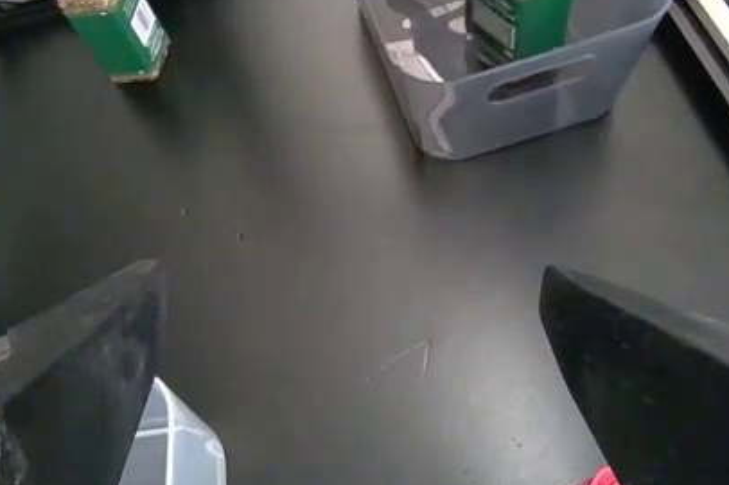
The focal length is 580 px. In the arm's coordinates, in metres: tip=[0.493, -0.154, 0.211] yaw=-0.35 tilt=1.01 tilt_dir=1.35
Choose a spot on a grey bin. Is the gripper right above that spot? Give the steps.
Grey bin: at (476, 110)
Going straight down, the gripper lands at: (412, 481)
Offset right in the image ~ 0.055 m
Offset up in the image ~ 0.166 m
Image right, in the arm's axes = (cos(yaw), sin(yaw)) = (cos(-0.35), sin(-0.35)) = (0.939, -0.343)
Image up, in the arm's axes = (-sin(yaw), cos(yaw)) = (0.343, 0.939)
Move = offset right * image right + offset up * image up = 0.055 * (0.939, -0.343) + 0.166 * (0.343, 0.939) = (0.109, 0.137) m
Goal = tip + move = (0.493, -0.154) + (0.109, 0.137) = (0.602, -0.017) m
Distance to move = sqrt(0.109**2 + 0.137**2) = 0.175 m
Lined up (within 0.02 m)? 0.175 >= 0.02, so no
